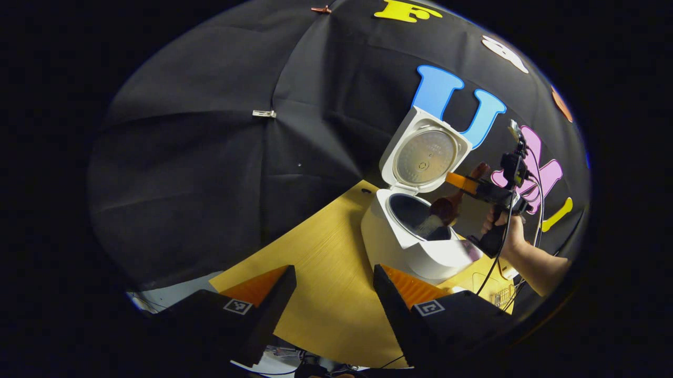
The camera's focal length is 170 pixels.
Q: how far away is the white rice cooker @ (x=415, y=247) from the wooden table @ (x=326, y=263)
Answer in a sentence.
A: The distance of the wooden table @ (x=326, y=263) from the white rice cooker @ (x=415, y=247) is about 205 mm.
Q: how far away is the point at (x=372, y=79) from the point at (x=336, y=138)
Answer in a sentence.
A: The distance of the point at (x=336, y=138) from the point at (x=372, y=79) is about 330 mm.
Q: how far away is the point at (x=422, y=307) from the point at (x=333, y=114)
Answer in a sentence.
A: The distance of the point at (x=333, y=114) from the point at (x=422, y=307) is about 722 mm.
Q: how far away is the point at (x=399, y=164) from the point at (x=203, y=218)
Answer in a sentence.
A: The distance of the point at (x=203, y=218) from the point at (x=399, y=164) is about 752 mm.
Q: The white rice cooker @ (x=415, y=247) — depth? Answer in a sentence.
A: From where the picture was taken, the white rice cooker @ (x=415, y=247) is about 247 mm away.
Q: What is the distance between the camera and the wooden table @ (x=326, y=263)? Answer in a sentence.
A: The estimated depth of the wooden table @ (x=326, y=263) from the camera is 355 mm.
